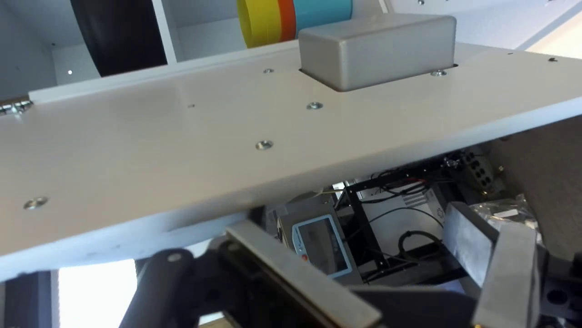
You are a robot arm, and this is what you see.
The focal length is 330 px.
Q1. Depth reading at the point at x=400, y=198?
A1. The z-distance from the camera to the point at x=400, y=198 is 210 cm.

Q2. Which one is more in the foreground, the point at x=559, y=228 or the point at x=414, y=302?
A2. Between the point at x=414, y=302 and the point at x=559, y=228, the nearer to the camera turns out to be the point at x=414, y=302.

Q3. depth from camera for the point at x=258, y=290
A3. Seen from the camera, the point at x=258, y=290 lies at a depth of 9 cm.

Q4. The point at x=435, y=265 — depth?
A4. Relative to the camera, the point at x=435, y=265 sits at a depth of 185 cm.

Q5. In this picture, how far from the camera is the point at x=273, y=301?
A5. From the viewpoint of this photo, the point at x=273, y=301 is 9 cm away.

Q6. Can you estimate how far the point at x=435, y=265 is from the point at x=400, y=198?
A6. The actual distance between the point at x=400, y=198 and the point at x=435, y=265 is close to 44 cm.

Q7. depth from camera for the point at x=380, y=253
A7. Looking through the camera, the point at x=380, y=253 is about 185 cm away.

